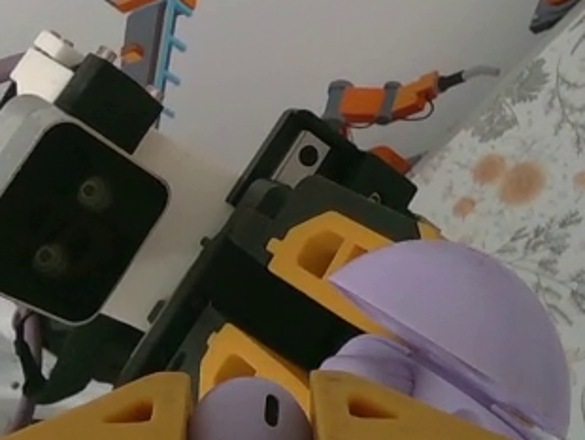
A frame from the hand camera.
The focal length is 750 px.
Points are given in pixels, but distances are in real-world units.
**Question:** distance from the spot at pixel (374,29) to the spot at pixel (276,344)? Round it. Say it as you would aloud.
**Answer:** Fifty-four centimetres

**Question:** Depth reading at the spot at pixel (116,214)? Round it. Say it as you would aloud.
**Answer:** Eighteen centimetres

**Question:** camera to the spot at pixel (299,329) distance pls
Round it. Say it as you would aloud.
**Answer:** Twenty centimetres

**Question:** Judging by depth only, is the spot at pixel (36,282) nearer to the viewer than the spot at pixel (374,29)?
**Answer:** Yes

